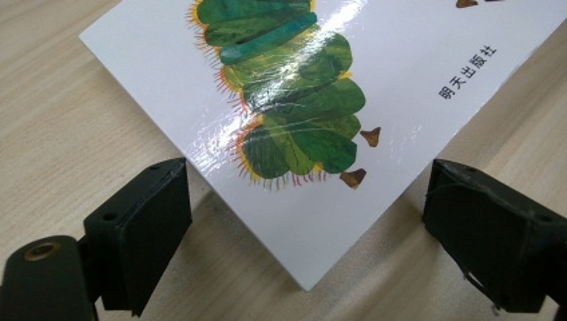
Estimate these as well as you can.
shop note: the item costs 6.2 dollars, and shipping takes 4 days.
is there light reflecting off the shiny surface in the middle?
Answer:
yes, there's a bright glare on it.
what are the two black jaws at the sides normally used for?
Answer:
gripping and picking things up
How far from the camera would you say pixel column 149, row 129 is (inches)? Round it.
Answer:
5
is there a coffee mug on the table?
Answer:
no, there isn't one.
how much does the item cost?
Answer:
6.2 dollars
